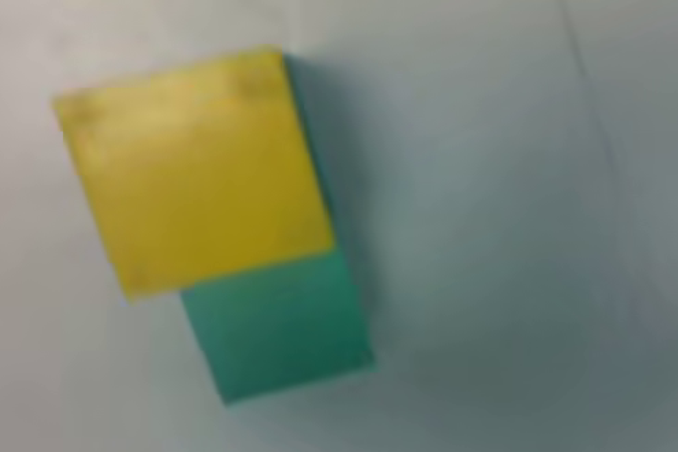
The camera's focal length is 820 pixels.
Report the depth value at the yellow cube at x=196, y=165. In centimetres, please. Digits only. 17
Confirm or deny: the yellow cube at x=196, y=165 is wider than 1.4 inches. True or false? true
